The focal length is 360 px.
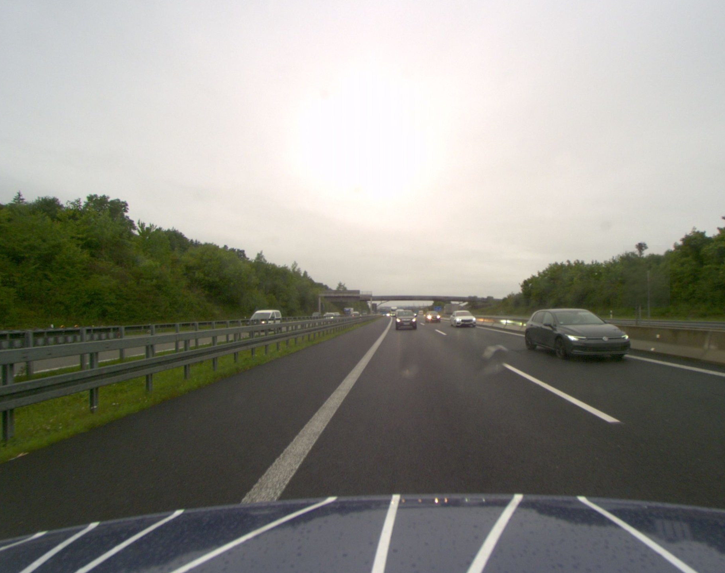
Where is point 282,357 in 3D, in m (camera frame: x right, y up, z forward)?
(-2.94, -2.76, 14.04)

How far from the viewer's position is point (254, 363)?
12.0 m

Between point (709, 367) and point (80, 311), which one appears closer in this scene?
point (709, 367)

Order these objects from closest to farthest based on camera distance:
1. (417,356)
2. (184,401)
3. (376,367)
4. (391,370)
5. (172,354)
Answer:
1. (184,401)
2. (391,370)
3. (376,367)
4. (417,356)
5. (172,354)

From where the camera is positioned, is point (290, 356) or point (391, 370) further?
point (290, 356)

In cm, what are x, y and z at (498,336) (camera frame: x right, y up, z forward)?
(752, -278, 1899)

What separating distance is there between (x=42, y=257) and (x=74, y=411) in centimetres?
4143

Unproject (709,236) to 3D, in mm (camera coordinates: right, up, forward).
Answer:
(39322, 5666, 37612)

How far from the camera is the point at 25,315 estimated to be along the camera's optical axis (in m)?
33.1

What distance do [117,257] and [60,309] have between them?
9.77 metres

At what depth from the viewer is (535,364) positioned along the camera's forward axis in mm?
9565

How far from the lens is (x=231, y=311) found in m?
60.1

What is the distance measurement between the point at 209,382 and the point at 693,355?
1233cm

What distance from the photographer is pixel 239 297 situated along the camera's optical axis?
211 feet

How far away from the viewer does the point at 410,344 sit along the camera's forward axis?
1672 cm

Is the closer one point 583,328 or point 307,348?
point 583,328

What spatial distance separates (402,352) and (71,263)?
126 ft

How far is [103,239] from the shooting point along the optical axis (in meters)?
46.6

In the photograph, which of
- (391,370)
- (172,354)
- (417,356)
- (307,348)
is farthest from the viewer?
(307,348)

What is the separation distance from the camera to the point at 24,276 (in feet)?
111

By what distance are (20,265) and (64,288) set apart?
4.84 meters

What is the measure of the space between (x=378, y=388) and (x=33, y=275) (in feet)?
135

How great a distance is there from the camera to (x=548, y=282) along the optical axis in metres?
73.7
